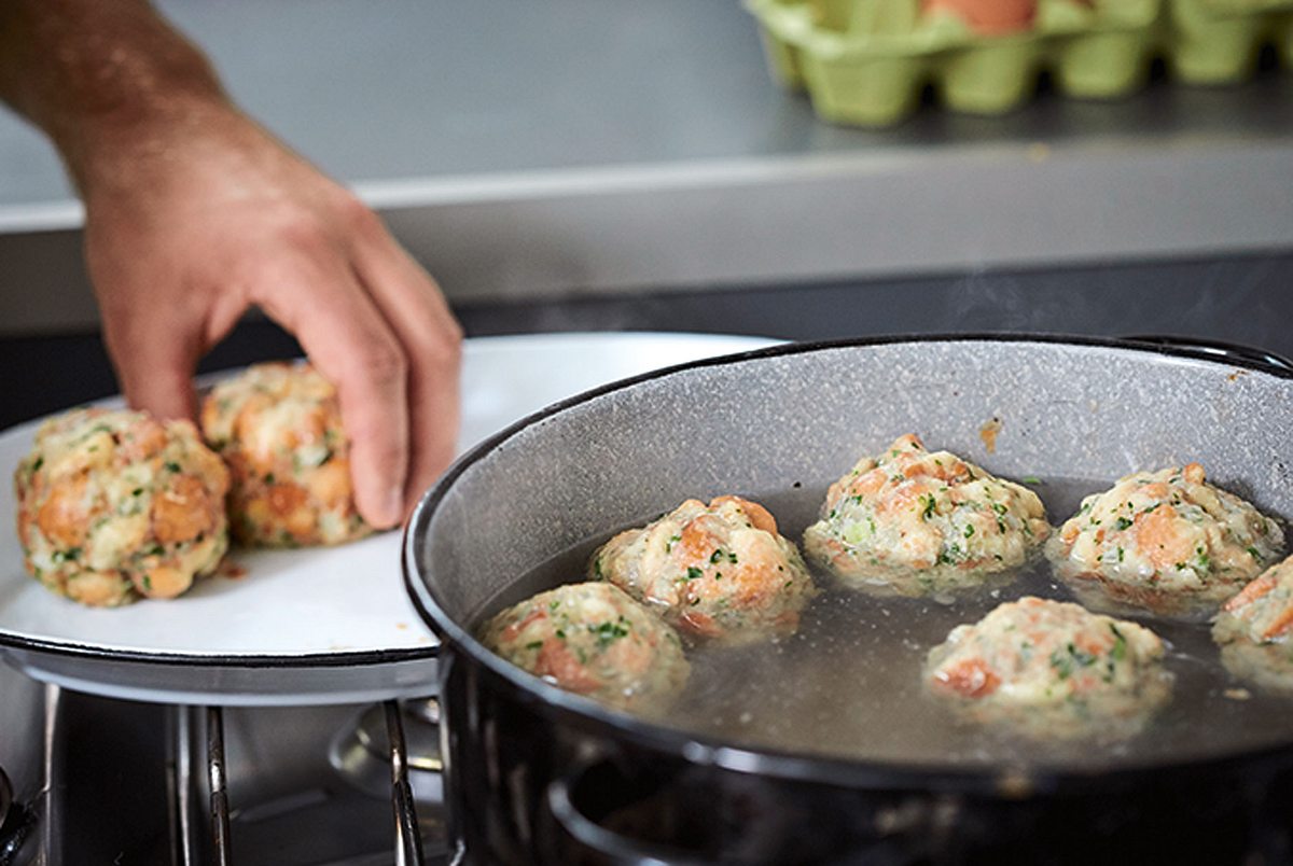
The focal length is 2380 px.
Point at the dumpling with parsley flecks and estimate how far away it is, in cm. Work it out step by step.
Position in the image: (1052, 671)
Opposite edges: (925, 666), (1170, 679)
Size in the image = √((1170 − 925)² + (679 − 666)²) = 245 px
True size ≈ 6.5 cm
Depth = focal length × true size ÷ size in the image = 2380 × 6.5 ÷ 245 = 63.1 cm
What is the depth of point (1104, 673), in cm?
62.7
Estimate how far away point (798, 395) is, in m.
0.73
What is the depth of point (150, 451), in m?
0.85
